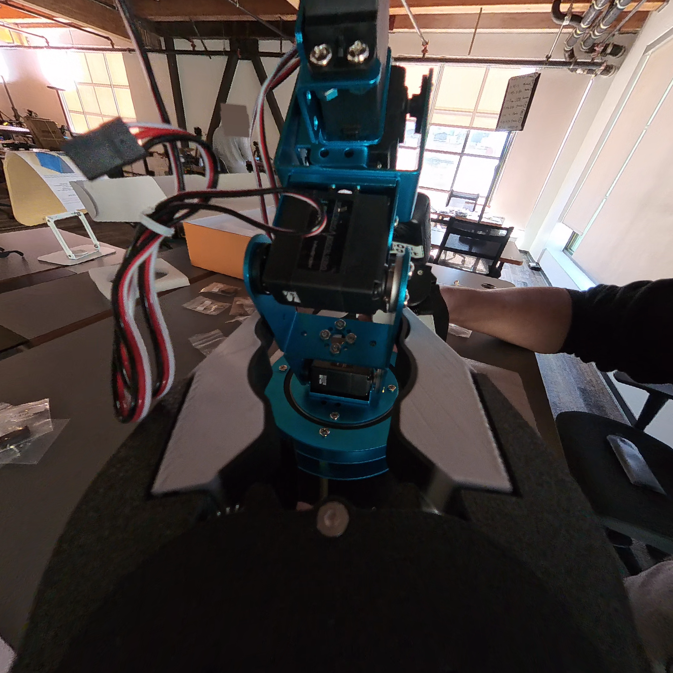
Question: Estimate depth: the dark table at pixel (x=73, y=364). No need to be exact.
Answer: Seen from the camera, the dark table at pixel (x=73, y=364) lies at a depth of 32 cm.

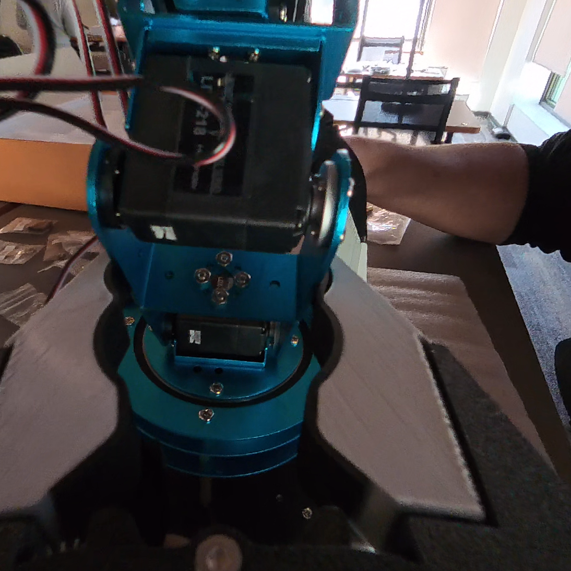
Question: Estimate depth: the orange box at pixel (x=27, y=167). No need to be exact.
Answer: Seen from the camera, the orange box at pixel (x=27, y=167) lies at a depth of 48 cm.

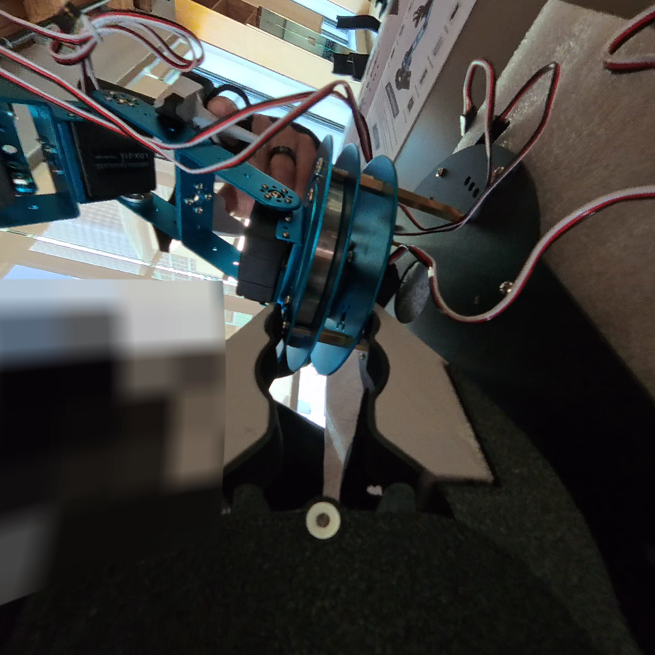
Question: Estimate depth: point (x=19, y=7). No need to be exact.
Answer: Seen from the camera, point (x=19, y=7) lies at a depth of 224 cm.

